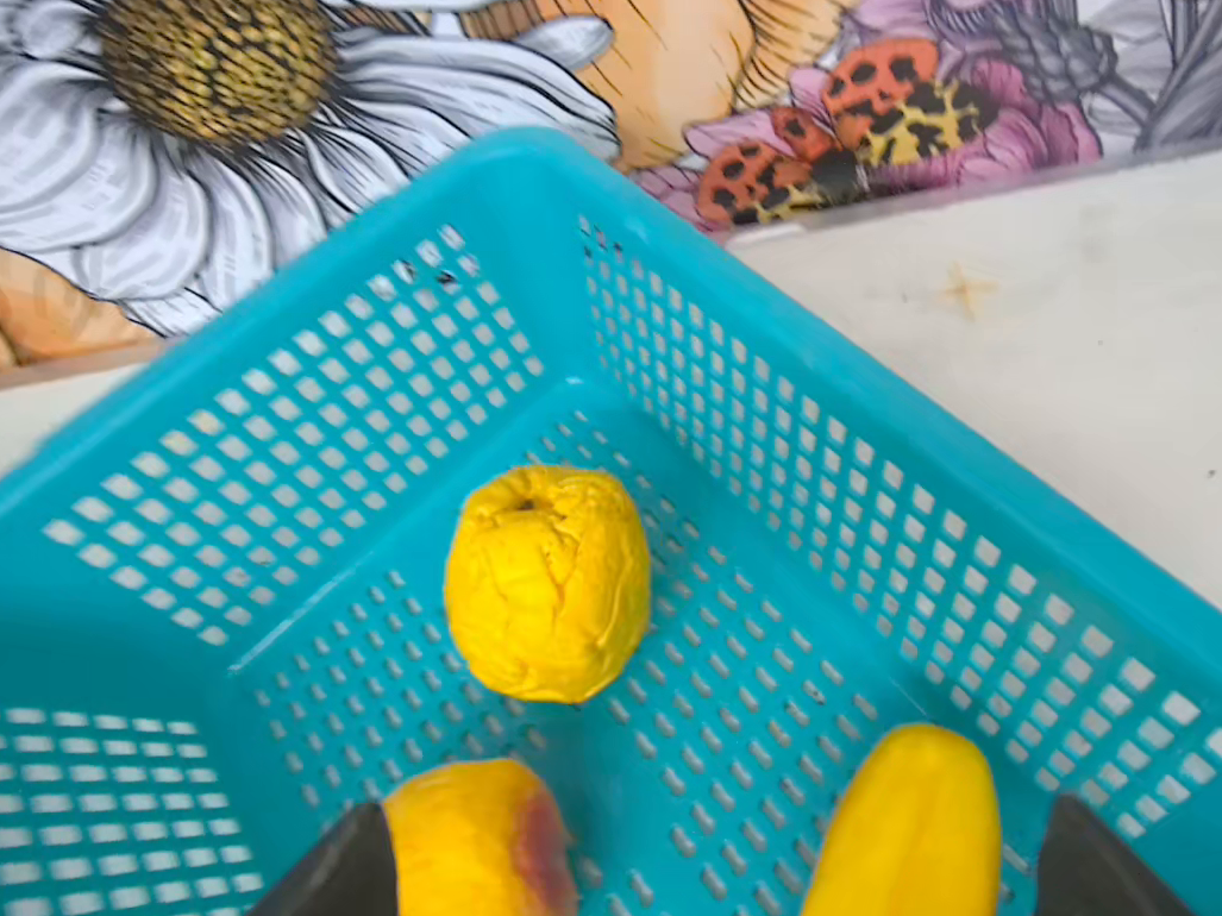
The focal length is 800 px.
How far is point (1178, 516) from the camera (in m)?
0.295
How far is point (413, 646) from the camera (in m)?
0.317
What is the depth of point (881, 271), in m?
0.375
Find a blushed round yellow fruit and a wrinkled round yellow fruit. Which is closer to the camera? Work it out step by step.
Blushed round yellow fruit: pixel (478, 895), depth ≈ 21.2 cm
Wrinkled round yellow fruit: pixel (550, 585), depth ≈ 24.1 cm
Comparison: 21.2 < 24.1
Answer: blushed round yellow fruit
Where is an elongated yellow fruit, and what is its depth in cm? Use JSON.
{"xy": [881, 879], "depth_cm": 20.5}
